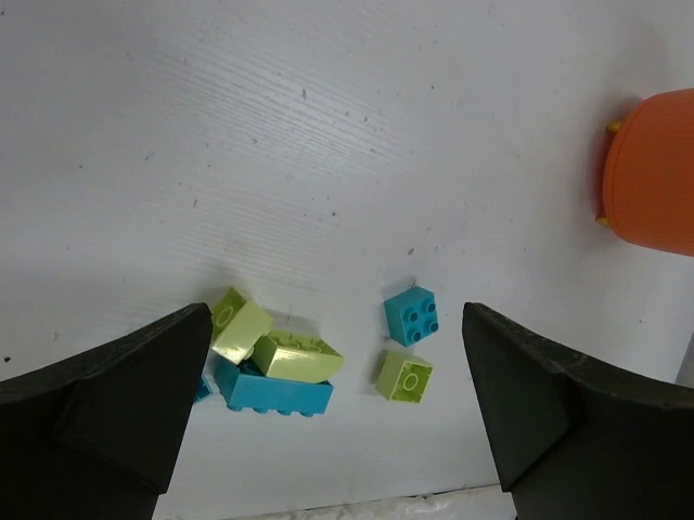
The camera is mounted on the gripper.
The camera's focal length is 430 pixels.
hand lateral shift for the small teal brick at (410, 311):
4.8 cm right
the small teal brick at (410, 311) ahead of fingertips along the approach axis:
7.9 cm
